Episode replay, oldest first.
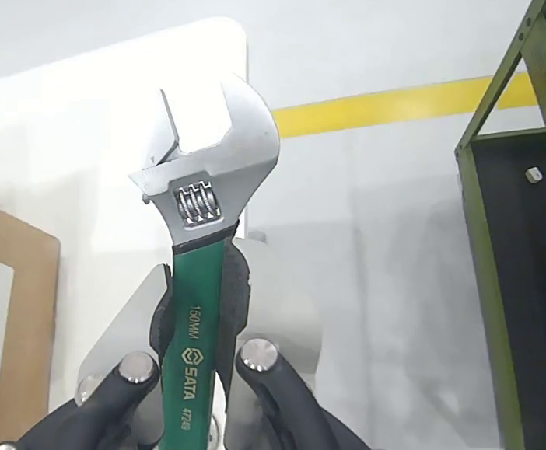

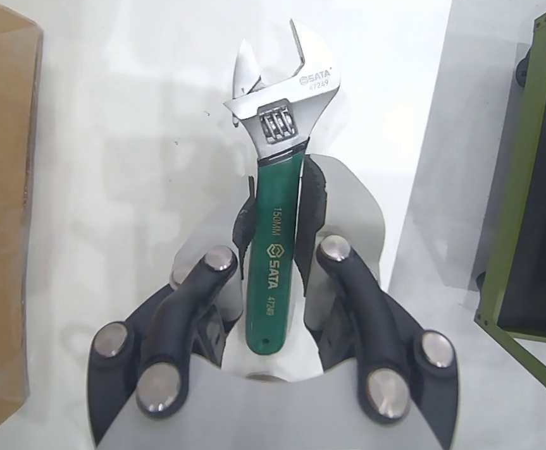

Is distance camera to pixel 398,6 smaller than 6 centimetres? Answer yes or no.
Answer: no
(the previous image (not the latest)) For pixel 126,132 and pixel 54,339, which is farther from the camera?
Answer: pixel 126,132
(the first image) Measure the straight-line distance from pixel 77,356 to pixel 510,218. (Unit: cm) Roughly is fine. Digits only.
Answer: 84
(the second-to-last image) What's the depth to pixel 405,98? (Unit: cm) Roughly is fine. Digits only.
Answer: 109
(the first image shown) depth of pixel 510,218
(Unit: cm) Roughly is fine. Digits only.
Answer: 83
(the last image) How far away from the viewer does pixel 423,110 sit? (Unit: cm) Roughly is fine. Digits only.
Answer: 14
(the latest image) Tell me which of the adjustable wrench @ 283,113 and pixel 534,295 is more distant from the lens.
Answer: pixel 534,295
